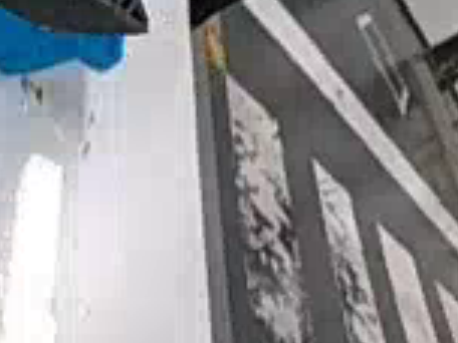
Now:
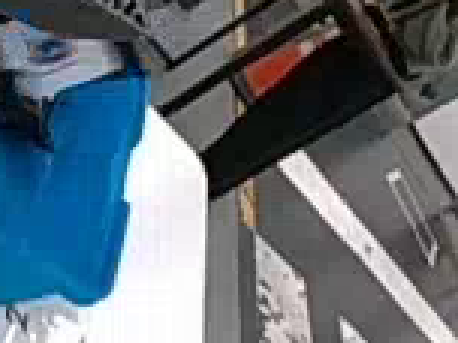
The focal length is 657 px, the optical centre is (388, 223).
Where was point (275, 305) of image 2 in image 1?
[249, 144]
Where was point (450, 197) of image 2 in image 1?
[422, 46]
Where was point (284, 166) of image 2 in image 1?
[251, 4]
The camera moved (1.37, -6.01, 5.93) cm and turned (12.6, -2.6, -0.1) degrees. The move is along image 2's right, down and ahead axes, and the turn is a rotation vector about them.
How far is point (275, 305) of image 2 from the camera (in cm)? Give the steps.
Same point in image 1: (249, 144)
Lens distortion: small
Corrected for the turn = (249, 144) rotated by (-12.6, 2.6, 0.1) degrees = (280, 289)
Shift in y = 289 - 305 = -16 px
Pixels from centre = 289 - 223 = 66 px
Depth = (focal length * move down - pixels from centre * move ahead) / shift = (657 * (-6.01) - 66 * 5.93) / (-16) = (-3948.57 - 391.38) / (-16) = -4339.95 / (-16) = 271.2 cm
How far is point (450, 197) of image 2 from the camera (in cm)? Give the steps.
Same point in image 1: (422, 46)
Lens distortion: small
Corrected for the turn = (422, 46) rotated by (-12.6, 2.6, 0.1) degrees = (451, 194)
Shift in y = 194 - 197 = -3 px, too small to triangulate
Depth by eye ≈ 770.8 cm
